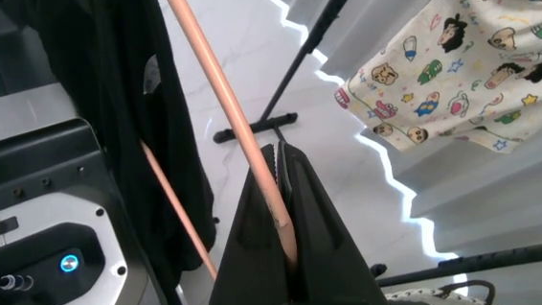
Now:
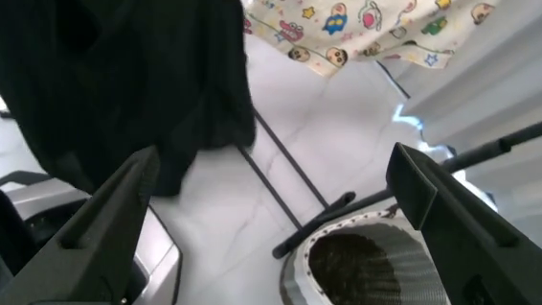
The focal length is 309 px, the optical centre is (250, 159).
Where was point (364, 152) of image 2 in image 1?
[397, 227]
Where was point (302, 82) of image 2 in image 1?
[346, 148]
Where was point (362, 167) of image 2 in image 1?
[394, 241]
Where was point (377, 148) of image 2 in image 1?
[410, 225]
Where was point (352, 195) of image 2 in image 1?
[383, 268]
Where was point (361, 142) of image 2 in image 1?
[395, 216]
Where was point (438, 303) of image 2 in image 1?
out of view
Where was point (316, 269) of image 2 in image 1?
out of view
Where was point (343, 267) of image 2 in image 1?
out of view
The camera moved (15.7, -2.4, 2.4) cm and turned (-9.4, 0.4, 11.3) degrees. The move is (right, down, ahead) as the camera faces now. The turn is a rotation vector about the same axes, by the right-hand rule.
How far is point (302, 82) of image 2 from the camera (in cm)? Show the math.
In image 1: (346, 148)
Lens distortion: small
Corrected for the turn = (346, 148) rotated by (9.4, -0.4, -11.3) degrees = (337, 78)
Disparity in x = 337 − 302 = 35 px
Pixels from centre = 337 − 250 = 87 px
Depth = (focal length × move right − pixels from centre × move ahead) / disparity = (309 × 15.7 − 87 × 2.4) / 35 = (4851.3 − 208.8) / 35 = 4642.5 / 35 = 132.6 cm
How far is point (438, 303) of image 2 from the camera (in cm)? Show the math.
In image 1: out of view, so can't triangulate
Depth by eye ≈ 84.3 cm
